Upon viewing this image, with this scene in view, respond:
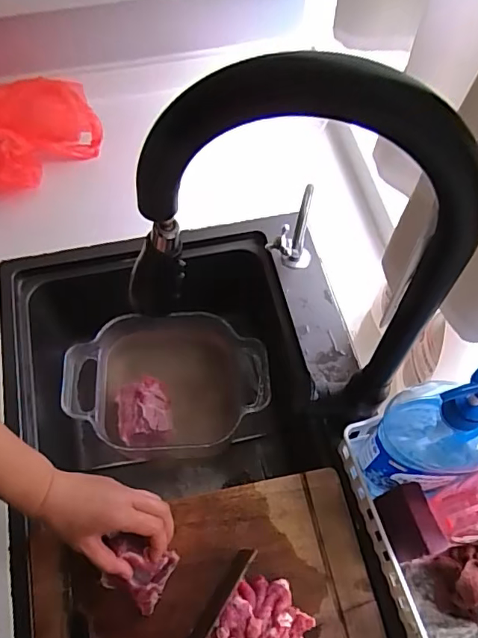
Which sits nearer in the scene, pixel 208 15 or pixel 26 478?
pixel 26 478

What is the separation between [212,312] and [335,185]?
0.842 feet

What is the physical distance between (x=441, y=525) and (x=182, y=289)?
0.496m

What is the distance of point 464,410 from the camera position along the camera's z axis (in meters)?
0.391

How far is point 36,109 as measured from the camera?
81.0 cm

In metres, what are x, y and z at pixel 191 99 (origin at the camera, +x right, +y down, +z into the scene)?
(-0.025, -0.110, 0.283)

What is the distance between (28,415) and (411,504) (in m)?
0.489

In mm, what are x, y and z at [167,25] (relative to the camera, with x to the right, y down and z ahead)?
(-108, -421, 819)

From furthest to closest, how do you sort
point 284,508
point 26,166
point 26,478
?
point 26,166 > point 284,508 > point 26,478

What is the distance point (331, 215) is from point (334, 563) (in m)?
0.496

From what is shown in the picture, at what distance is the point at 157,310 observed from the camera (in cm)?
78.8

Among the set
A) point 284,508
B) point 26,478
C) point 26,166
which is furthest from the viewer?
point 26,166

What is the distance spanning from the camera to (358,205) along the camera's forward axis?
0.759 m

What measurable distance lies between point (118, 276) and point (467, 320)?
520mm

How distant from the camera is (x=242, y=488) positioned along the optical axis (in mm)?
555

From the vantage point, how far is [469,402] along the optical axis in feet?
1.296

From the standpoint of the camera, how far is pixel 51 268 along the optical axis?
0.751 meters

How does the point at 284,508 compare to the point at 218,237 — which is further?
the point at 218,237

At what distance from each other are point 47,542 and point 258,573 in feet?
0.779

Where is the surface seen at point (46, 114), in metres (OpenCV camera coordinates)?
(-0.292, -0.295, 0.804)

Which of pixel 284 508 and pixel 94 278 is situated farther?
pixel 94 278

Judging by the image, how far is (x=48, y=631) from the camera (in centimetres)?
46.6

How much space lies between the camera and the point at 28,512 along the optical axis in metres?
0.437
